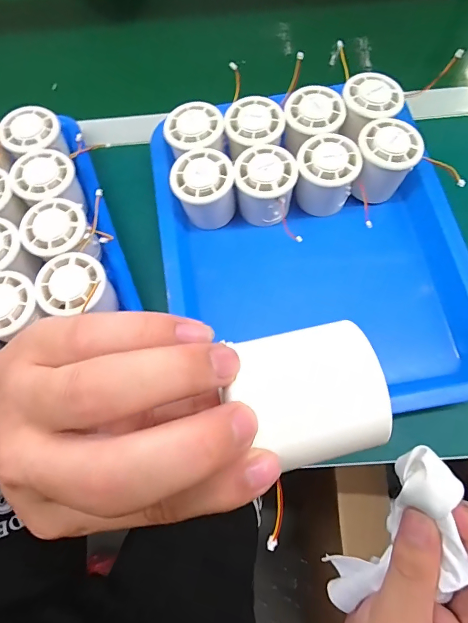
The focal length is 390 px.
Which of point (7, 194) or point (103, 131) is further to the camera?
point (103, 131)

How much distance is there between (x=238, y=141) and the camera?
1.207 ft

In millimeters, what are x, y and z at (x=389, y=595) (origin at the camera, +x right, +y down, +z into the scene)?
(77, 142, 194)

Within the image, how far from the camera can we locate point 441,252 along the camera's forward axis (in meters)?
0.347

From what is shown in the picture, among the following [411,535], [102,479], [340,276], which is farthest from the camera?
[340,276]

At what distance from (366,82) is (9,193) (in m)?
0.352

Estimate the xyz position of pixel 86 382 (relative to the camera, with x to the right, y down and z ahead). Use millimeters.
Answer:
(-41, 20, 107)

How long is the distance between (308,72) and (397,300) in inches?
13.66

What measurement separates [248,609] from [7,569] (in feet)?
0.955

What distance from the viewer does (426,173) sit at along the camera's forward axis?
1.200 feet

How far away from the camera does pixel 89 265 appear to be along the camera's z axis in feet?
1.083

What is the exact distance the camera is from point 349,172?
1.134ft

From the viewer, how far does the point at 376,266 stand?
1.235 feet

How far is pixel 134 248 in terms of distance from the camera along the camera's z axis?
416mm

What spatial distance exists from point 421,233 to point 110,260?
289mm

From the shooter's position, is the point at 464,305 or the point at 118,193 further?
the point at 118,193

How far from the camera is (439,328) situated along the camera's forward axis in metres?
0.345

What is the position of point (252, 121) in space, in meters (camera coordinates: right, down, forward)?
(0.017, -0.181, 0.371)

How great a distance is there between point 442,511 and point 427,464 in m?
0.021

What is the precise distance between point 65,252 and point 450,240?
0.336 m

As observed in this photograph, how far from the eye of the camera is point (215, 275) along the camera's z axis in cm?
38.6

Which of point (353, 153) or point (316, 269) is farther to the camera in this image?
point (316, 269)

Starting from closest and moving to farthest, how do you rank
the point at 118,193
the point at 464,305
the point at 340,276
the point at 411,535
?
the point at 411,535
the point at 464,305
the point at 340,276
the point at 118,193
